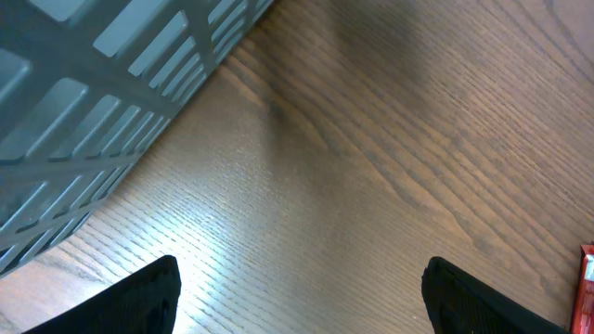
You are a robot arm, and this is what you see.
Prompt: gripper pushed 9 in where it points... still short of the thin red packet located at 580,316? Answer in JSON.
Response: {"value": false}

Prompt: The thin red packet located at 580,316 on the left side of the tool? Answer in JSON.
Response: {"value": false}

